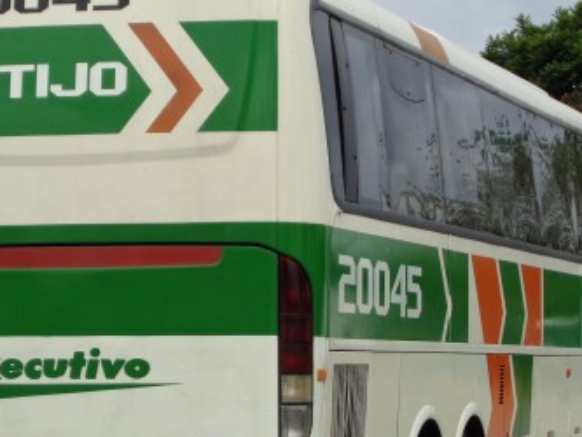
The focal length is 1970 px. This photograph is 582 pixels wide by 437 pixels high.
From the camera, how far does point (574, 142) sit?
1640 centimetres

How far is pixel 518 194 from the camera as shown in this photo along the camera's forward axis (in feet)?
46.6

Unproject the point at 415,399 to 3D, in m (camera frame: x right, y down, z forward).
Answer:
(0.73, 1.07, 11.63)

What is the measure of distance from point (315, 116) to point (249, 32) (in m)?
0.55

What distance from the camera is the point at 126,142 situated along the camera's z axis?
10107mm

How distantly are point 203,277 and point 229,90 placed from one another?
3.16 feet

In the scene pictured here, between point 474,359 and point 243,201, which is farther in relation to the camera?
point 474,359

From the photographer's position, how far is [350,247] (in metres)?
10.4

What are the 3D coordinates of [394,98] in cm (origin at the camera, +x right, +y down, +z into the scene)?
(60, -70, 1156)

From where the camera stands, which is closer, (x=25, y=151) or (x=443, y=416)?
(x=25, y=151)

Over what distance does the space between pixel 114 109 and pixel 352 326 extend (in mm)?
1696

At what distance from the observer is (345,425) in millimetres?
10256

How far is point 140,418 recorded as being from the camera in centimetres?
992

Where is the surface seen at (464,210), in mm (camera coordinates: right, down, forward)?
(1118, -51, 12751)

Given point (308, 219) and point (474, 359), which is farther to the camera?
point (474, 359)

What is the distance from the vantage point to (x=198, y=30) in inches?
399

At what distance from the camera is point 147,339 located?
9983 millimetres

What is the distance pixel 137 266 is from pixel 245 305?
61cm

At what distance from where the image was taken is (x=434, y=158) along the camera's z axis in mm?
12187

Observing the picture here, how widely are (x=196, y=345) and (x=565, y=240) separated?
6328 mm

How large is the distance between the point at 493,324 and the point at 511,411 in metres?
0.90
